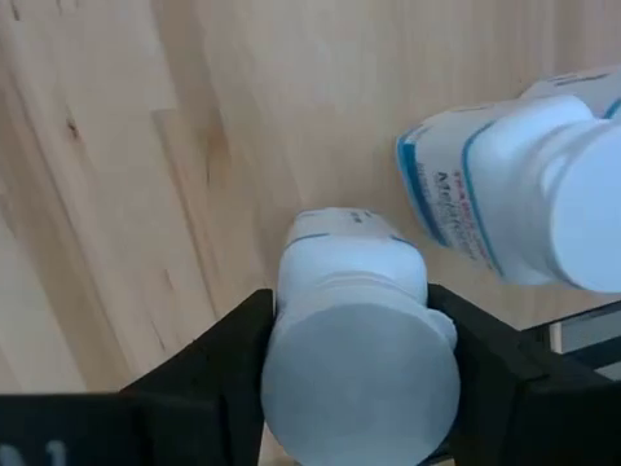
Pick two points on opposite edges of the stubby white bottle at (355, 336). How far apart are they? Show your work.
Physical size ≈ 3.5 cm
Opposite edges: (271, 336), (456, 336)
Apparent size = 456 − 271 = 185 px
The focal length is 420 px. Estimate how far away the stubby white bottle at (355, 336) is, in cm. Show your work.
Distance from the camera = focal length × physical size / apparent size = 420 × 3.5 / 185 = 7.9 cm
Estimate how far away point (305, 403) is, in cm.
7.4
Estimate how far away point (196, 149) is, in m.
0.29
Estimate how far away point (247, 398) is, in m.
0.08
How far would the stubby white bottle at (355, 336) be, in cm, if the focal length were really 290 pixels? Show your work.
Distance from the camera = focal length × physical size / apparent size = 290 × 3.5 / 185 = 5.5 cm
